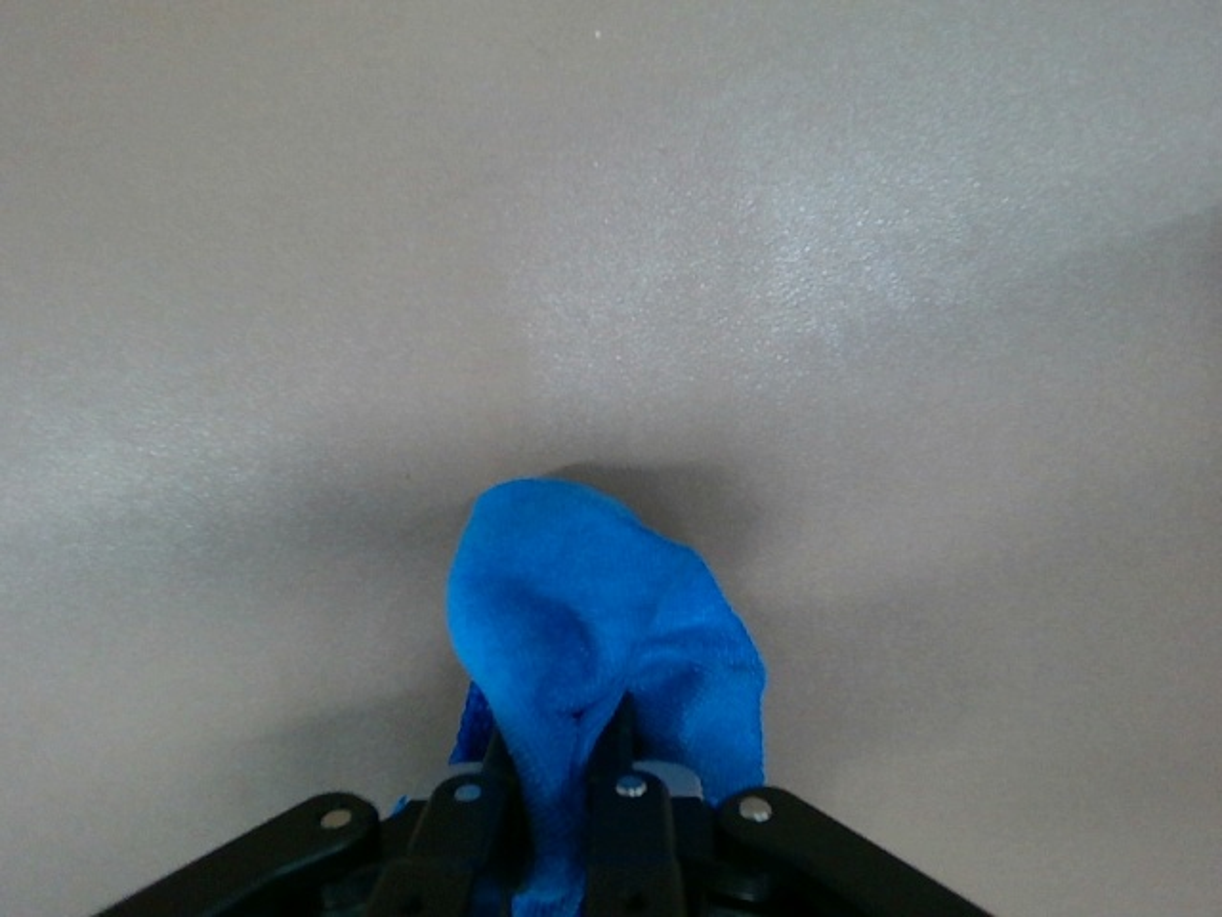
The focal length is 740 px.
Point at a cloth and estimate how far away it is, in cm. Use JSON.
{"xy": [579, 610], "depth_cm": 13.4}
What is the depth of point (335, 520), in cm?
16.2
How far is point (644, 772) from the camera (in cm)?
12.3
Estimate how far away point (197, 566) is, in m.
0.16
